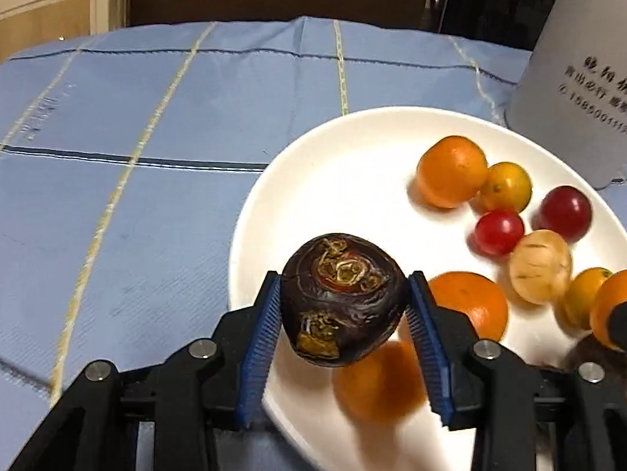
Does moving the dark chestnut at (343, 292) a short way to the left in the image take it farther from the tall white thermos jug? yes
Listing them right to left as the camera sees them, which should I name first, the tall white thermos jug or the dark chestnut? the tall white thermos jug
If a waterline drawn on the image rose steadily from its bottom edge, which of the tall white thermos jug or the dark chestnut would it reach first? the dark chestnut
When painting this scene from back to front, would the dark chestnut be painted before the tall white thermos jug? no
